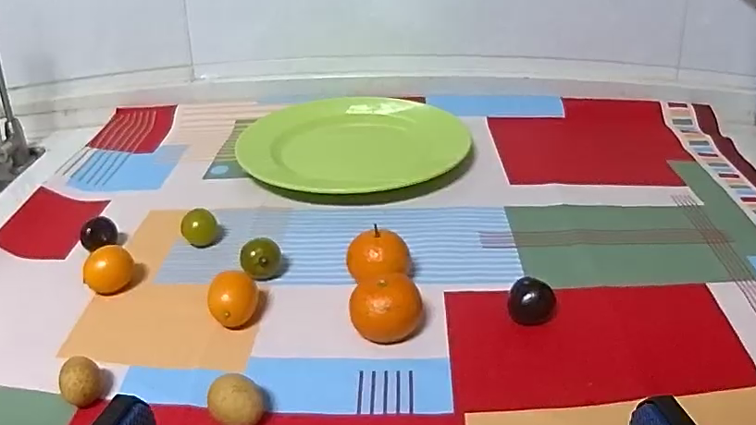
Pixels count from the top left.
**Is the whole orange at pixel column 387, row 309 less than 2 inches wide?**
Yep

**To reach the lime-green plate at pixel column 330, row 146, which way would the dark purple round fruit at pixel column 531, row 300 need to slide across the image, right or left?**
Left

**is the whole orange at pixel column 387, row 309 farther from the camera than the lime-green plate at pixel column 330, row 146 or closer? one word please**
Closer

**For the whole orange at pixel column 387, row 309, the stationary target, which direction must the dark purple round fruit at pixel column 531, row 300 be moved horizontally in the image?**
Left

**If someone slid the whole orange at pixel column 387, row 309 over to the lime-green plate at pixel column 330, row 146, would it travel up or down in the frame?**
Up

